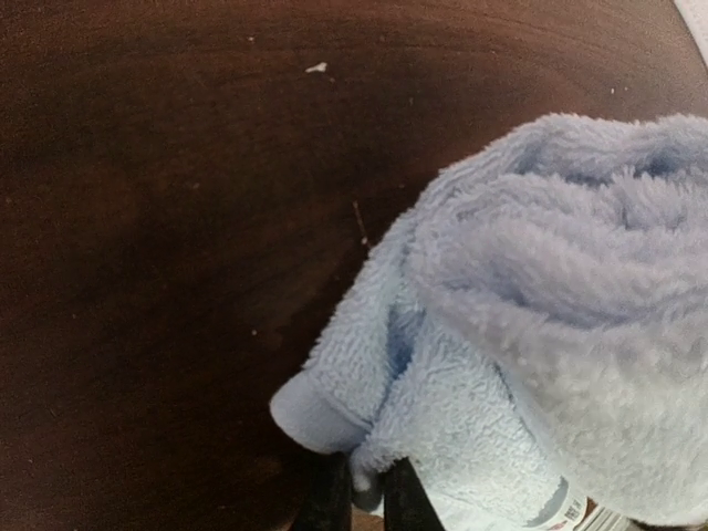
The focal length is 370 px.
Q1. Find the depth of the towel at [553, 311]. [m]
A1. Approx. 0.075 m.

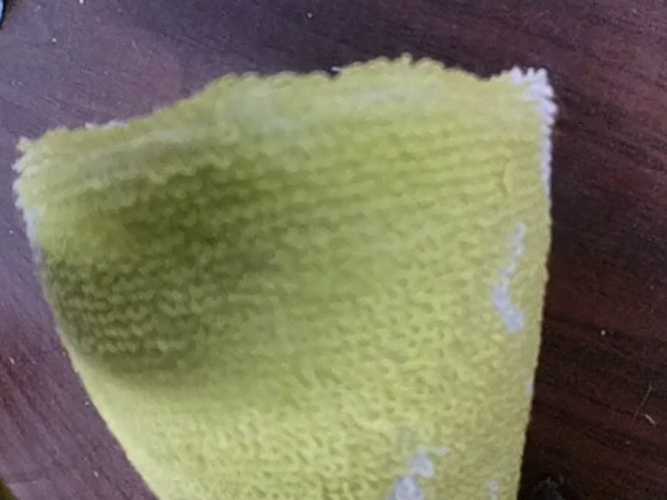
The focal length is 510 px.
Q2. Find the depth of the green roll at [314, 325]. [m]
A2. Approx. 0.042 m.

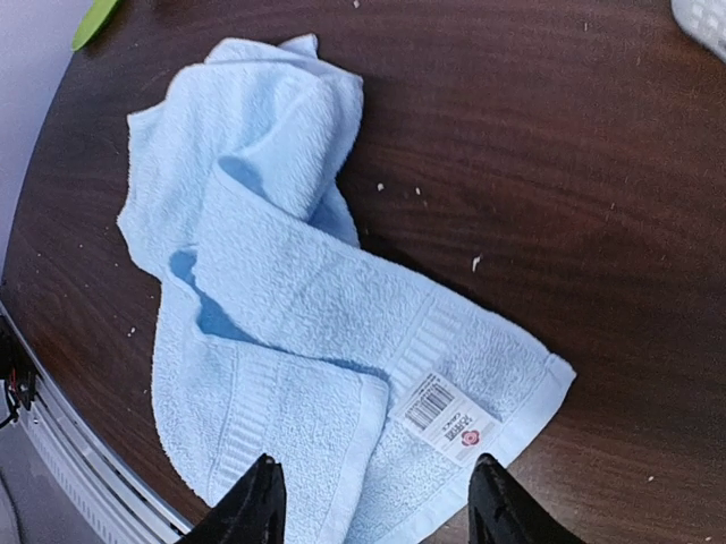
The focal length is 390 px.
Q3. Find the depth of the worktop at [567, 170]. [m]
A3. Approx. 0.170 m.

